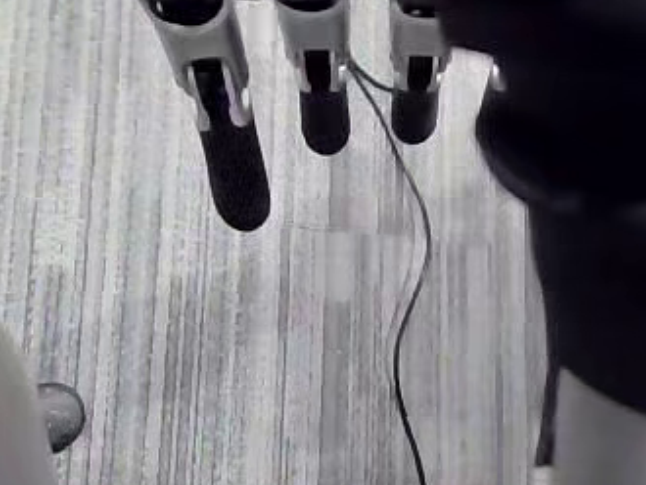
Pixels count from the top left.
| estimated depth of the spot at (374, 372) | 69.3 centimetres |
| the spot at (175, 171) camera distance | 59.5 centimetres |
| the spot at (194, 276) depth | 60.0 centimetres |
